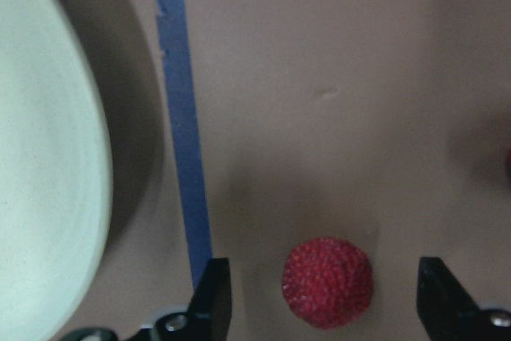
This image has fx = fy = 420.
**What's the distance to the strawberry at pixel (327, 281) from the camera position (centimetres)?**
14.5 cm.

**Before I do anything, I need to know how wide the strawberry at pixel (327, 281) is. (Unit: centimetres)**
3.2 cm.

